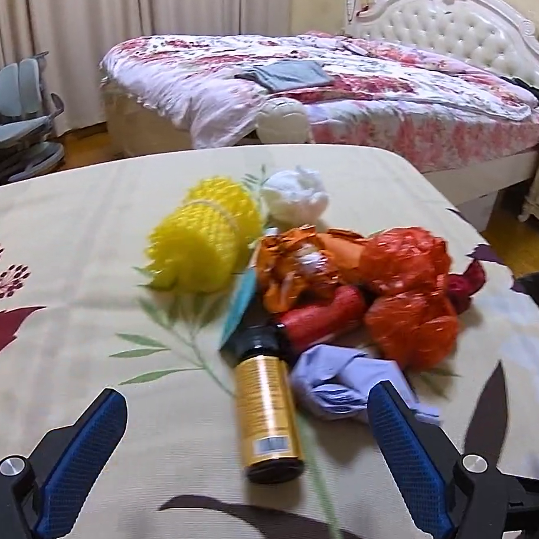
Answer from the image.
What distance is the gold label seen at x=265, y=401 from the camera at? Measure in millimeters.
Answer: 141
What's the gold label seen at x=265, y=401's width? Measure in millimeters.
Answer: 23
